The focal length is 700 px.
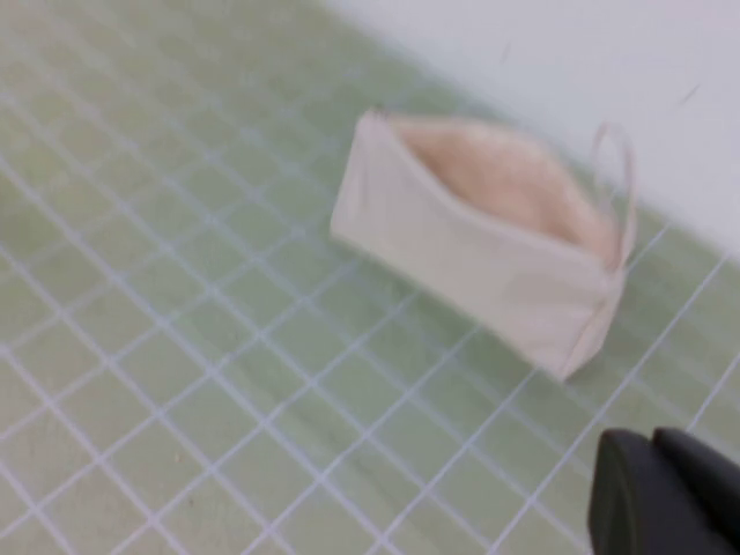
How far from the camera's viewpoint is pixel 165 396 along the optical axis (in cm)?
43.2

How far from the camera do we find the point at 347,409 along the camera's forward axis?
0.44 metres

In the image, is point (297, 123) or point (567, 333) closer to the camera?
point (567, 333)

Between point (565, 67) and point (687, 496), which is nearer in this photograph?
point (687, 496)

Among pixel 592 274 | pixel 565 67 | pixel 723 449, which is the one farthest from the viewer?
pixel 565 67

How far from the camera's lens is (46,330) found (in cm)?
44.9

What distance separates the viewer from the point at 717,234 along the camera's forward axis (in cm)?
57.1

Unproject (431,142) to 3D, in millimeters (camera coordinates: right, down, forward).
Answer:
(42, -97, 455)

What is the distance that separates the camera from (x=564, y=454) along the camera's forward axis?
44.6 cm

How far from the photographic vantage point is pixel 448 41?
0.63m

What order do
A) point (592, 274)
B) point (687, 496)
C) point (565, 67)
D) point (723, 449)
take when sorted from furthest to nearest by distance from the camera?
point (565, 67), point (723, 449), point (592, 274), point (687, 496)

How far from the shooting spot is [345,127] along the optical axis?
596 mm

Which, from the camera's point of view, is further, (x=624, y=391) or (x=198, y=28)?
(x=198, y=28)

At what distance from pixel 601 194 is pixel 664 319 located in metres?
0.12

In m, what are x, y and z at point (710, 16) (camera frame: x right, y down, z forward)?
(0.232, -0.187, 0.478)

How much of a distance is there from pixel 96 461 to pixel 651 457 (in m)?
0.36

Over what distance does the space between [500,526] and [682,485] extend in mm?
338

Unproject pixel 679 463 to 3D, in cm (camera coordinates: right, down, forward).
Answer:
(4.5, 2.4, 10.1)

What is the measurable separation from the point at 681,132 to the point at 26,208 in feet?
1.60

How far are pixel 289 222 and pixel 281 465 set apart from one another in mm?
190

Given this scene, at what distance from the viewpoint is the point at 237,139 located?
0.57 metres

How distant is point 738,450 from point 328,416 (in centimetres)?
27.1

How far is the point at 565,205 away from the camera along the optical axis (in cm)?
42.6
